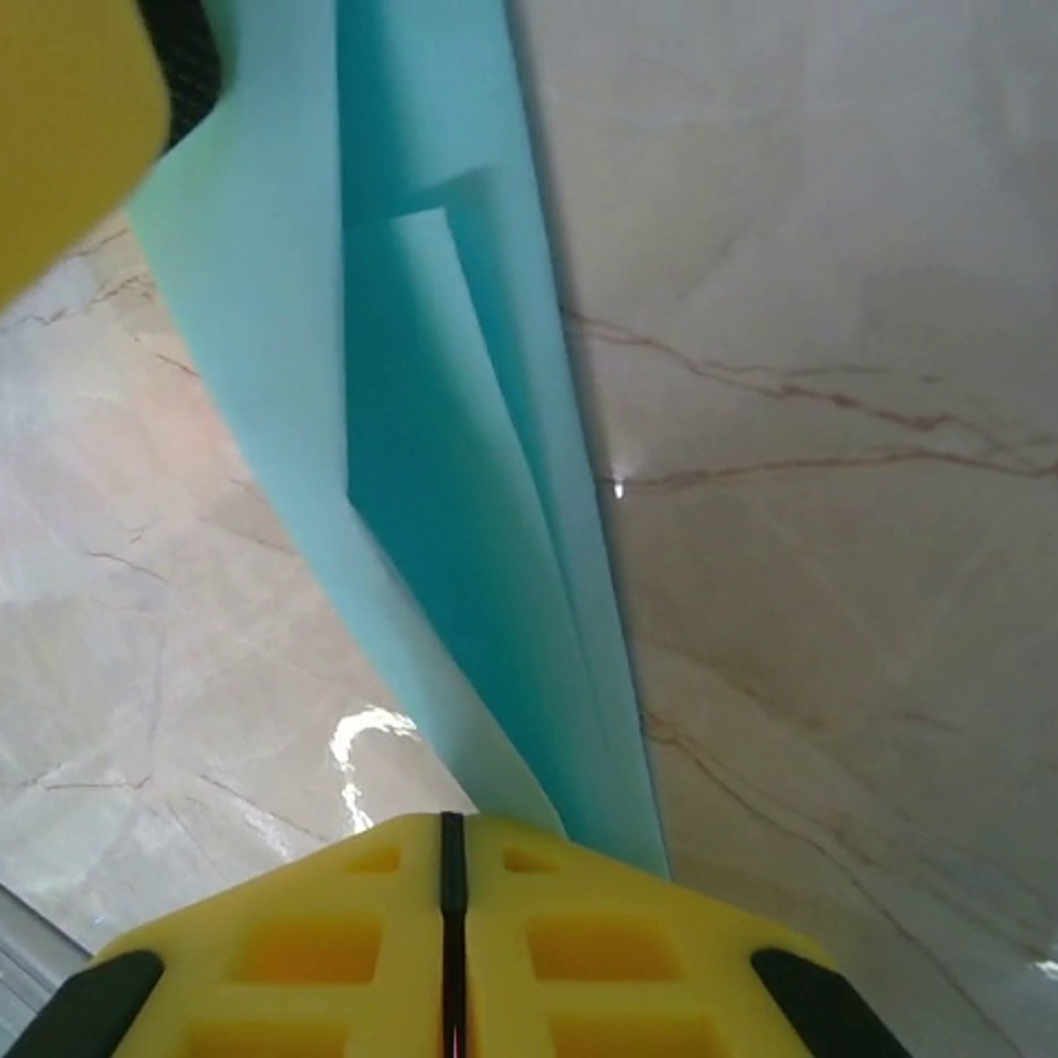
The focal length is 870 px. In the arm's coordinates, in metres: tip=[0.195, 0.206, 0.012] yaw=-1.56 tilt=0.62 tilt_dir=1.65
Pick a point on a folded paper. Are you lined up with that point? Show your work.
Folded paper: at (452, 441)
Spot straight below the gripper: (489, 819)
Error right in the image ~ -0.004 m
Error up in the image ~ 0.046 m
Image right, in the arm's axes = (cos(yaw), sin(yaw)) = (cos(-1.56), sin(-1.56)) = (0.011, -1.000)
Image up, in the arm's axes = (-sin(yaw), cos(yaw)) = (1.000, 0.011)
Move = error right * image right + error up * image up = -0.004 * (0.011, -1.000) + 0.046 * (1.000, 0.011) = (0.046, 0.005) m
New position = tip + move = (0.195, 0.206) + (0.046, 0.005) = (0.241, 0.211) m
Distance to move = sqrt(0.046**2 + 0.005**2) = 0.046 m
Lined up (within 0.02 m)? 0.046 >= 0.02, so no
